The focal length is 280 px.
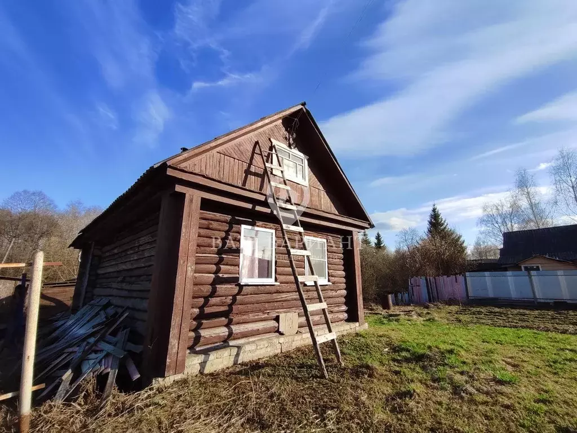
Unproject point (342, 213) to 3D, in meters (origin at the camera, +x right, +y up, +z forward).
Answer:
(1.94, 0.09, 10.01)

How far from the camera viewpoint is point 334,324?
8688 millimetres

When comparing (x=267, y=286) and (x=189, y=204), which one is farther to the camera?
(x=267, y=286)

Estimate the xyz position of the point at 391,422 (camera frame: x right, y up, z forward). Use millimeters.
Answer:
(1355, -2706, 3648)

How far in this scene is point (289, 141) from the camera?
8984mm

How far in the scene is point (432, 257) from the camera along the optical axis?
25172 millimetres

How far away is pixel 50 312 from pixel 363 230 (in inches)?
606

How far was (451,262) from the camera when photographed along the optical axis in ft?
82.7

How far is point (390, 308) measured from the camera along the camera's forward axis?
664 inches

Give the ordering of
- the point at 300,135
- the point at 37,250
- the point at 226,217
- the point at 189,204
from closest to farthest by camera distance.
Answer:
the point at 37,250
the point at 189,204
the point at 226,217
the point at 300,135

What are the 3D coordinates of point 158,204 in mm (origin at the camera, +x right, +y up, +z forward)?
(-3073, 287, 6551)

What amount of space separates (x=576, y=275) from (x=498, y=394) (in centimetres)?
1822

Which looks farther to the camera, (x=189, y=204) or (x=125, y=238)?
(x=125, y=238)

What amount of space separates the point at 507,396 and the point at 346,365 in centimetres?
261

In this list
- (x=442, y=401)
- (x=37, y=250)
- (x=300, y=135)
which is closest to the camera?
(x=37, y=250)

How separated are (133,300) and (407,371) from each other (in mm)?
6436

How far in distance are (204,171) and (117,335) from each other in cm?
388

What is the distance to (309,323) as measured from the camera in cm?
525

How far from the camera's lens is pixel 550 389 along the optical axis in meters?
4.66

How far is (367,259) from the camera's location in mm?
27672

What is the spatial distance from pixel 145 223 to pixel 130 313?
2.29m

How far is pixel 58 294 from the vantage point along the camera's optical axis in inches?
560

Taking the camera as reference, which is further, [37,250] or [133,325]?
[133,325]
